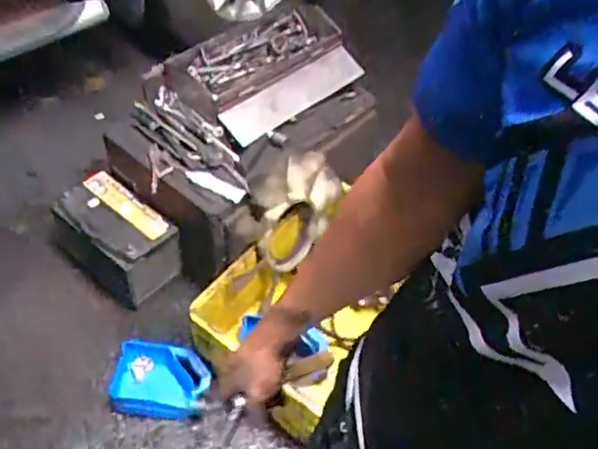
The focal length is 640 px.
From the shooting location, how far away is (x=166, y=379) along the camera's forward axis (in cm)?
152.0

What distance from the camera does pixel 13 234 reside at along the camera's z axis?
1.61 meters

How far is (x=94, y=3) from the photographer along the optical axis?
7.096 feet

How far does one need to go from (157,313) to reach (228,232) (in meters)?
0.35

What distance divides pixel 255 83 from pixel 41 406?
98.8 centimetres

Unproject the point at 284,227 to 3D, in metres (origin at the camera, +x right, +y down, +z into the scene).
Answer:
(-0.037, 0.008, 1.600)

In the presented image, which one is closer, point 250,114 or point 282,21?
point 250,114

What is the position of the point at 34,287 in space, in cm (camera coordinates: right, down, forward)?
(-66.1, 15.7, 160.1)

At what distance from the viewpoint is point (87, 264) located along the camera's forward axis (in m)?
1.61

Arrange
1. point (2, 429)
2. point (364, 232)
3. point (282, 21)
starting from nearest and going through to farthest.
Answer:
point (364, 232) < point (2, 429) < point (282, 21)

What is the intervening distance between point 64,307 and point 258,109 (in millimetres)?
713

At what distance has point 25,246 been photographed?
160.6 centimetres

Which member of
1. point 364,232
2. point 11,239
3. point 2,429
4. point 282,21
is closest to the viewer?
point 364,232

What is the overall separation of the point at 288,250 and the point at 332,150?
28.7 centimetres

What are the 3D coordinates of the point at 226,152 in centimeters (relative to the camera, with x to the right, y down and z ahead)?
(-18.4, -18.2, 162.8)

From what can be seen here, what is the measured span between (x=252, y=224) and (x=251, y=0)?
1523mm

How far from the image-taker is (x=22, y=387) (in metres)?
1.50

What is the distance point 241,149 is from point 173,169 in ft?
0.61

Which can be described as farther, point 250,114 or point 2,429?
point 250,114

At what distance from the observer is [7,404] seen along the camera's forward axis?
4.847ft

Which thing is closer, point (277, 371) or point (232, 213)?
point (277, 371)

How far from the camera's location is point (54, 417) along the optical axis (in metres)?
1.50

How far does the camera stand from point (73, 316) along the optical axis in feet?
5.28
